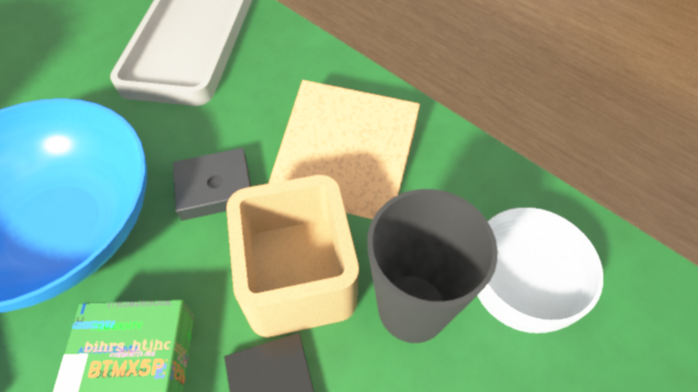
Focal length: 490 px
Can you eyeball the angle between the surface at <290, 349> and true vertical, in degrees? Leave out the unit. 90
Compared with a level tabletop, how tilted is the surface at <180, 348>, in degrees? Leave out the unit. 90
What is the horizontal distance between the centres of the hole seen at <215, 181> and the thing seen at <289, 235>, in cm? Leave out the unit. 10.4
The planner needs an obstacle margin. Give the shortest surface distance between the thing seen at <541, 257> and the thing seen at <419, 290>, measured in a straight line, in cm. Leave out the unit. 1.7
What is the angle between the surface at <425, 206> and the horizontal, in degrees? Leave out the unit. 84
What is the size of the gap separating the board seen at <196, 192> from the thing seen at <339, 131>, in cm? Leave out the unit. 1.1
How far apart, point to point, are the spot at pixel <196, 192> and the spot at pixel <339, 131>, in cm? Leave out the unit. 13.4
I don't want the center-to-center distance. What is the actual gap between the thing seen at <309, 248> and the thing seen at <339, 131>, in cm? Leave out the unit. 0.8
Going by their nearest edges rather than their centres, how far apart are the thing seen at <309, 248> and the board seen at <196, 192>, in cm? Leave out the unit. 2.3
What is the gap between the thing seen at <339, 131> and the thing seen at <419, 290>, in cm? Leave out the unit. 4.6
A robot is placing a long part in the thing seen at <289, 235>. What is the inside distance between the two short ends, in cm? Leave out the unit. 7.2
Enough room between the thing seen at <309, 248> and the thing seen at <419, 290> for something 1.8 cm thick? no
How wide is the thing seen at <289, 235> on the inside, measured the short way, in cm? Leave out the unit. 6.4
